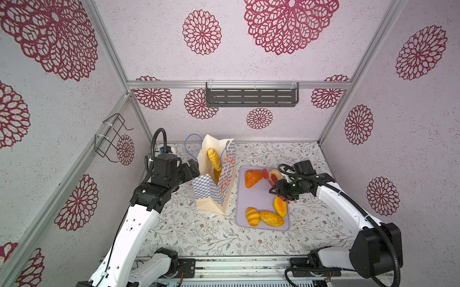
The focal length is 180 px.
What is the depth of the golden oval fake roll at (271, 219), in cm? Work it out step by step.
Edges: (259, 214), (283, 224)
True size ≈ 11.7 cm
Size in pixels = √((283 - 259)² + (224 - 214)²) = 26 px
Depth = focal length × true size / size in pixels = 180 × 11.7 / 26 = 81.0 cm
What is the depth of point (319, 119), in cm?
115.3
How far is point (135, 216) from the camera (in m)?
0.440
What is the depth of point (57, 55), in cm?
58.2
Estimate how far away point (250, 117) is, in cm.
114.5
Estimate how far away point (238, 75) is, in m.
0.926
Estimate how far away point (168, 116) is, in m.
1.122
